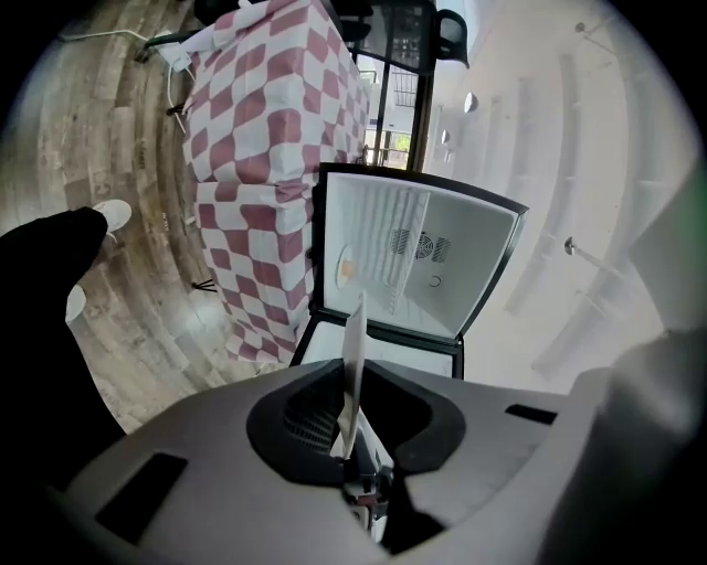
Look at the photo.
1. Identify whichever of the surface at (375, 284) and the surface at (481, 244) lies farther from the camera.
The surface at (375, 284).
2. Looking at this photo, what's the depth of the surface at (382, 257)? Measure in m. A rough figure will do.
Approximately 0.60 m.
3. How much distance separates the camera from the surface at (431, 396)? Measure in m. A rough figure will do.
Approximately 0.06 m.
4. What depth would a depth sensor at the camera report for the surface at (330, 125)? Measure in m. A rough figure will do.
Approximately 0.33 m.
5. Which lies at the greater depth: the surface at (248, 374) or the surface at (389, 308)?
The surface at (248, 374).
6. distance from the surface at (330, 125) to the surface at (389, 308)? Measure in m. A rough figure will do.
Approximately 0.55 m.
